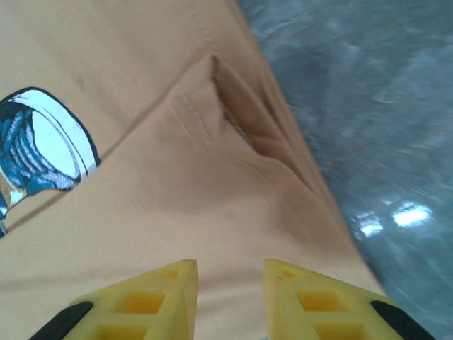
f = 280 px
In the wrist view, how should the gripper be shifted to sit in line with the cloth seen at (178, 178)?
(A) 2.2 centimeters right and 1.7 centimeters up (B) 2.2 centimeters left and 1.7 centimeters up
(B) 2.2 centimeters left and 1.7 centimeters up
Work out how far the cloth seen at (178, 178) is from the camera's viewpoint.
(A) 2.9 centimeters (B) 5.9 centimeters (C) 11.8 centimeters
(C) 11.8 centimeters
